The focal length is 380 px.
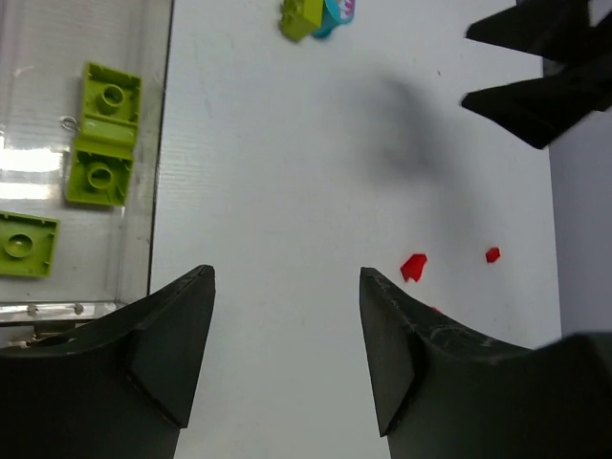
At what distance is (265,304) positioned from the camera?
1.034 feet

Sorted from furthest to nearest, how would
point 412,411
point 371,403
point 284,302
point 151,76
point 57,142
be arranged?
1. point 371,403
2. point 284,302
3. point 151,76
4. point 57,142
5. point 412,411

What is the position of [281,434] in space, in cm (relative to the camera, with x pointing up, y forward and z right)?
(-17.3, 32.1, -1.5)

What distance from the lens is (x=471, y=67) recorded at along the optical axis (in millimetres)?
552

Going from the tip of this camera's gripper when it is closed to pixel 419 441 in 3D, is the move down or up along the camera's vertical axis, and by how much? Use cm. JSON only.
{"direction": "down", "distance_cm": 2.6}

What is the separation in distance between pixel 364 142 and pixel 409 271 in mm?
150

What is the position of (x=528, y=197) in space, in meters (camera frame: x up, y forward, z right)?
(0.064, 0.664, 0.410)

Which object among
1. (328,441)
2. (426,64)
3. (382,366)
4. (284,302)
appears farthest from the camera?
(426,64)

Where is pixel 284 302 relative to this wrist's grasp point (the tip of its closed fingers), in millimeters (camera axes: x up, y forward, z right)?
(-44, 178, -7)

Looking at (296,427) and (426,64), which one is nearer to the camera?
(296,427)

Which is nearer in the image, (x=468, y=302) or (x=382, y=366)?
(x=382, y=366)

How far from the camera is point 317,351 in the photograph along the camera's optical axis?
13.73 inches

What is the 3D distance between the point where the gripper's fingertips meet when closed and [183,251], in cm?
14.7

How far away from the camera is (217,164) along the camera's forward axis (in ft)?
0.960

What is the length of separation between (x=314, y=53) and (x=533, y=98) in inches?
7.64

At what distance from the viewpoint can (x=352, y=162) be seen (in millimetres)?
386

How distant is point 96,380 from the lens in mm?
65

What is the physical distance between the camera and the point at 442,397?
61 millimetres

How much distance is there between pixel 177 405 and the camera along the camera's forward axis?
10.7 cm

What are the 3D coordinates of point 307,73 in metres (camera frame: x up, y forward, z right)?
(0.151, 0.352, 0.008)

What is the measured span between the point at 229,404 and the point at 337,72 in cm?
32.2

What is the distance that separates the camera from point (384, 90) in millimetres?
423

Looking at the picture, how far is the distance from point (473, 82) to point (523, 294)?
0.359m

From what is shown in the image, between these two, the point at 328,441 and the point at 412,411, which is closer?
the point at 412,411

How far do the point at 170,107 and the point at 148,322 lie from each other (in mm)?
222

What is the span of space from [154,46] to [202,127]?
0.064 m

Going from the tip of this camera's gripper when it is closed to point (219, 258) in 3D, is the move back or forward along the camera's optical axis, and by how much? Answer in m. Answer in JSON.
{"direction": "forward", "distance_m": 0.141}
